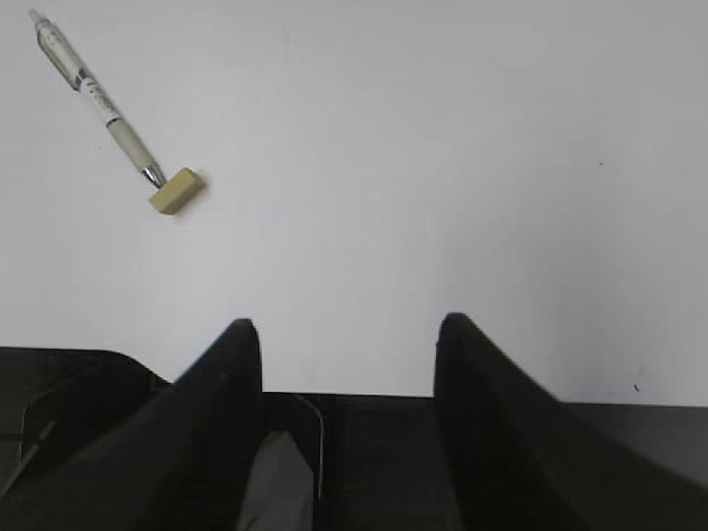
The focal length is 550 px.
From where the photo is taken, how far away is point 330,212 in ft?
1.198

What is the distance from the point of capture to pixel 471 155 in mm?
364

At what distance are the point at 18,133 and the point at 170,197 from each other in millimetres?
116

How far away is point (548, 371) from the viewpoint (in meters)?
0.367

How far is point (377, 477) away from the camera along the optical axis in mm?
1041

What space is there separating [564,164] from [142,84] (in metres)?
0.284

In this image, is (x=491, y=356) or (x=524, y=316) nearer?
(x=491, y=356)

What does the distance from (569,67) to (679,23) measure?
7.8 centimetres

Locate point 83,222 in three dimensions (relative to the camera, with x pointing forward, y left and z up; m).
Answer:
(0.366, 0.178, 0.028)

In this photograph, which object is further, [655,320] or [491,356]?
[655,320]

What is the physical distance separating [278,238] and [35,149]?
170 millimetres

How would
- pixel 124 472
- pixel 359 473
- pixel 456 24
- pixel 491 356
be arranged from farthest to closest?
pixel 359 473, pixel 456 24, pixel 491 356, pixel 124 472

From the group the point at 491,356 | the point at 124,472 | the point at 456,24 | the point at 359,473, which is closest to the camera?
the point at 124,472

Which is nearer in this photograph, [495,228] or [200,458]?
[200,458]

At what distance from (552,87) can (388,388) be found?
0.227 meters

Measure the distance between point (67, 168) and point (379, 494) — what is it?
867 mm

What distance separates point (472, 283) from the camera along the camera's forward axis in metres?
0.366

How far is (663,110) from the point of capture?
0.363m

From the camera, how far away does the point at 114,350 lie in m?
0.367

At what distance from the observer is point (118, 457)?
0.072 metres

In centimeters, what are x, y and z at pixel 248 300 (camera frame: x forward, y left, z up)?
(36.7, 7.0, -2.3)

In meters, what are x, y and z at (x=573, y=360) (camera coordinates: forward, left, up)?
(0.367, -0.144, -0.063)

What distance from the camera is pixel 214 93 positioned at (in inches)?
14.29
